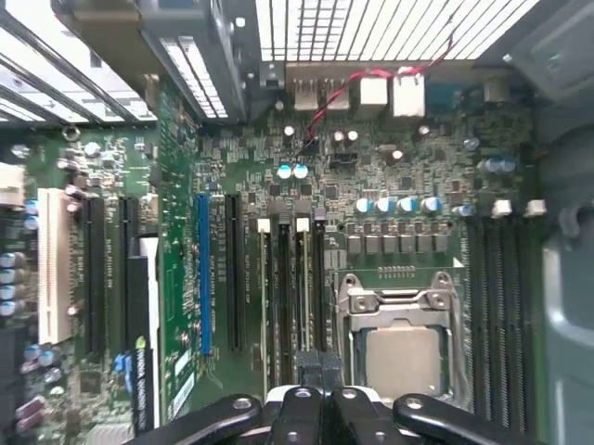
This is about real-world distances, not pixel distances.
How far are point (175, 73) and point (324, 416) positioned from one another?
0.141 m

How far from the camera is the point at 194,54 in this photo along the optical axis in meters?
0.136

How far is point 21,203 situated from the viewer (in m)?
0.212

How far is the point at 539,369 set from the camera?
0.220 metres

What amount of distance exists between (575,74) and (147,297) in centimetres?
20.5

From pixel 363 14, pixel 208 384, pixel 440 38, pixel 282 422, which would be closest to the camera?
pixel 282 422

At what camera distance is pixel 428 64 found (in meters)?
0.192

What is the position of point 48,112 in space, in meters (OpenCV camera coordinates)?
(-0.132, -0.062, 0.195)

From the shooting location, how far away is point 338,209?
0.221m

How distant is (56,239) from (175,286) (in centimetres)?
9.2

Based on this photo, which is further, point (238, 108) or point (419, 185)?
point (419, 185)

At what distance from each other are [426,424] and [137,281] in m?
0.115

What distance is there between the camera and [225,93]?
0.176 metres

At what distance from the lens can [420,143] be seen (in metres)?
0.224

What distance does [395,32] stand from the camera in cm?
16.3

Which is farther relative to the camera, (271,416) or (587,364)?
(587,364)

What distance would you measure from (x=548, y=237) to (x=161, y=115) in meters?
0.228

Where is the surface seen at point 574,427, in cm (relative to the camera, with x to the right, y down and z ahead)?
(15.7, 11.3, 20.5)

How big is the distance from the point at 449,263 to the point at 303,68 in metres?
0.141

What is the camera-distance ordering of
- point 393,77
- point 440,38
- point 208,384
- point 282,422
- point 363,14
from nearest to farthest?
point 282,422
point 363,14
point 440,38
point 393,77
point 208,384

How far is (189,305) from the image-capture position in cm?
18.2

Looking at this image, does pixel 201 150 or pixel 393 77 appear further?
pixel 201 150

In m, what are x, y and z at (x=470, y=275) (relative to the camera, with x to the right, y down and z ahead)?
(0.106, 0.029, 0.223)
